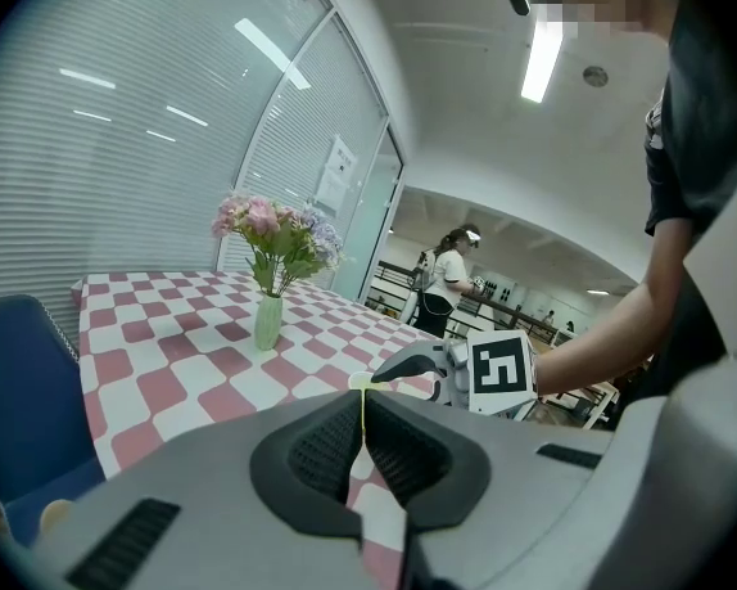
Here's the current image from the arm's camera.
### Who is nearer to the camera, pixel (266, 382) or pixel (421, 224)?
Pixel (266, 382)

### Who is nearer to the camera, pixel (417, 193) or pixel (442, 219)?
Pixel (417, 193)

### Who is nearer to the camera, pixel (326, 291) or pixel (450, 142)?
Pixel (326, 291)

### Is pixel (446, 189) more than 3 m from where the picture was taken?
No

### Could you work out the distance between pixel (446, 189) and pixel (450, 142)? A rough figure will do.
0.8 m

### How long would a straight line from pixel (326, 291) to pixel (442, 219) be? A rough figure will do.
3.9 m

